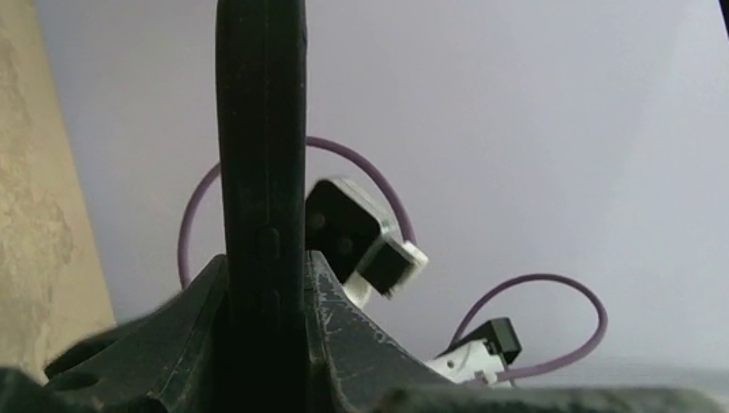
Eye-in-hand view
What's the distance from my viewpoint to pixel column 173, row 7?
[a] 253 mm
[b] 761 mm
[c] 365 mm
[d] 527 mm
[b]

How far off is pixel column 410, row 165 from pixel column 557, row 259?
[a] 680 mm
[b] 409 mm
[c] 148 mm
[d] 246 mm
[d]

Out of pixel column 79, row 236 and pixel column 296, row 342, which one is the farther away?
[a] pixel column 79, row 236
[b] pixel column 296, row 342
[a]

Is pixel column 564, row 355 more distant from the camera than 400 mm?
[a] Yes
[b] No
[a]

I'd like the distance from the camera to pixel column 410, row 165.
[a] 3358 mm
[b] 820 mm
[c] 1660 mm
[b]

Next, the distance between pixel column 564, row 355 and pixel column 296, row 342.
[a] 483 mm
[b] 859 mm
[b]

please estimate depth for pixel column 557, row 259
[a] 208 mm
[b] 1744 mm
[c] 858 mm
[d] 423 mm
[c]

What's the z-distance of pixel column 57, row 213 from the camera?
[a] 637 mm
[b] 952 mm
[c] 426 mm
[a]

